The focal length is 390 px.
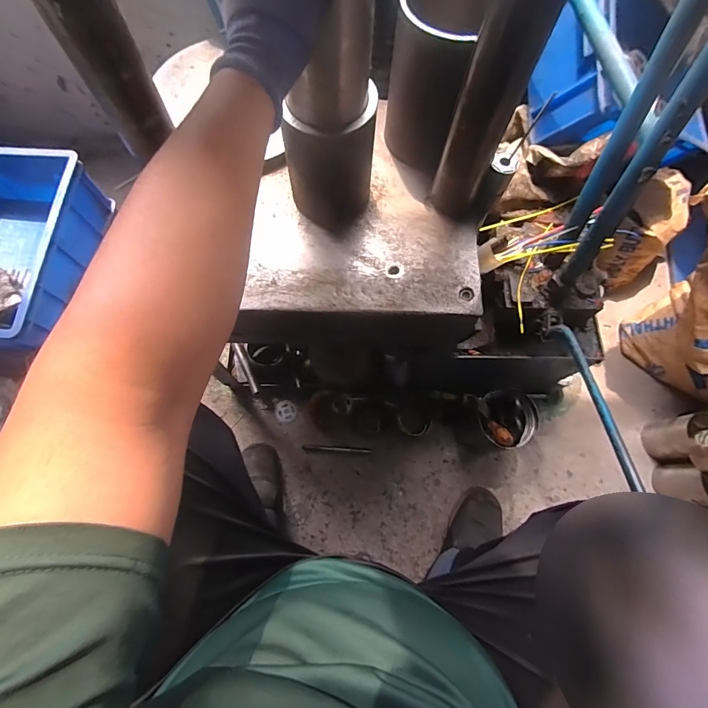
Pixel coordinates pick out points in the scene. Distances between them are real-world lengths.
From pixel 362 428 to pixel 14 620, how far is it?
2.434 feet

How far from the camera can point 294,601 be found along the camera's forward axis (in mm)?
379

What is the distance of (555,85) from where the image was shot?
66.4cm

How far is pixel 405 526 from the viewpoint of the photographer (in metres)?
0.84

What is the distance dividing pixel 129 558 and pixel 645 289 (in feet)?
4.13

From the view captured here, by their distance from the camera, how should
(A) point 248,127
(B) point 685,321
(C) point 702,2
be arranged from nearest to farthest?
(A) point 248,127 → (C) point 702,2 → (B) point 685,321

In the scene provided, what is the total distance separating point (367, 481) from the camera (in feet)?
2.82

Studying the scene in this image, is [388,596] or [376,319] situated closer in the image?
[388,596]

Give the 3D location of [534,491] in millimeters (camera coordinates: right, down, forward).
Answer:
(402, 307, 865)

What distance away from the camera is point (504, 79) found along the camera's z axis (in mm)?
391

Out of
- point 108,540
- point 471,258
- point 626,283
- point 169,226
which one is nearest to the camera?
point 108,540

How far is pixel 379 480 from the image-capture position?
86.3 cm

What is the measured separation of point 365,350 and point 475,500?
1.296 ft

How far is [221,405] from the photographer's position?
0.91 m

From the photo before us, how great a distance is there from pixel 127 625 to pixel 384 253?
473 mm

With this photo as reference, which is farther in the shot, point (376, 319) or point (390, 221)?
point (376, 319)

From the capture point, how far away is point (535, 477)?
0.88 m

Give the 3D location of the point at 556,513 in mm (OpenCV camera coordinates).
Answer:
(257, 202, 492)

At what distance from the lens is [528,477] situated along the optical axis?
2.880 ft

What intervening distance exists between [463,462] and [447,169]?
631mm

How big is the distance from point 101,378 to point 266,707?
237 mm

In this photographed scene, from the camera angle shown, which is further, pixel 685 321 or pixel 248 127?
pixel 685 321

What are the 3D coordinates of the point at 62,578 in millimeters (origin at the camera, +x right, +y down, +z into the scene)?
(-124, 95, 164)
